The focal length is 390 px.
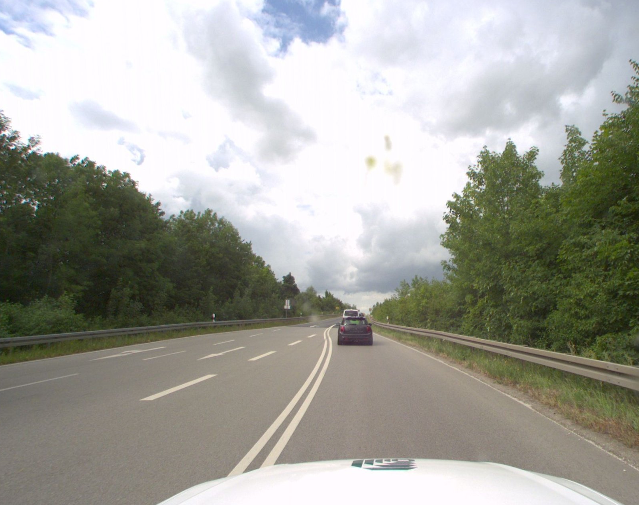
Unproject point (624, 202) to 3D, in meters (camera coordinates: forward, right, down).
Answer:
(8.37, 7.17, -1.20)

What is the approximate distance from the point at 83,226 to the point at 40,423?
77.4 feet

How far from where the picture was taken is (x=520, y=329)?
10.8 m

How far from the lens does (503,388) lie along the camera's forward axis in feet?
22.4

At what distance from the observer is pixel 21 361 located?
14.3 m

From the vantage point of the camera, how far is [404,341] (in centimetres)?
1949

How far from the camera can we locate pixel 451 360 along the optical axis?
448 inches

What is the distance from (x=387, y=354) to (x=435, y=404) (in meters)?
7.98

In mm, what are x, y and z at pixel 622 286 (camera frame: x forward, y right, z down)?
(7172, 6300, 644)

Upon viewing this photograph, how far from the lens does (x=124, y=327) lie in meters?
23.6

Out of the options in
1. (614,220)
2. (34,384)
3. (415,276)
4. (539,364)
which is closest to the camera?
(539,364)

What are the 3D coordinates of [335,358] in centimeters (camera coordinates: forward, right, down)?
(1270, 58, 353)

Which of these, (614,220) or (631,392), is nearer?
(631,392)

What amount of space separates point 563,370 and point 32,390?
36.6ft

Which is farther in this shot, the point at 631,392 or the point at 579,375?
the point at 579,375

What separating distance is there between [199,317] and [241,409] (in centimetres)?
2581

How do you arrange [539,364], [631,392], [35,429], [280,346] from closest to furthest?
[631,392] < [35,429] < [539,364] < [280,346]

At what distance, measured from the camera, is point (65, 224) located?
24637 millimetres

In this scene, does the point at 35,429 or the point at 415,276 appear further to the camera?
the point at 415,276

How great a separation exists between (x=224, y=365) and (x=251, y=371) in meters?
1.81

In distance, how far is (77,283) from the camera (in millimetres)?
27748

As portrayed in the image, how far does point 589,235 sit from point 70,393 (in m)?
12.2

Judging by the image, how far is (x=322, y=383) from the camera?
27.1ft
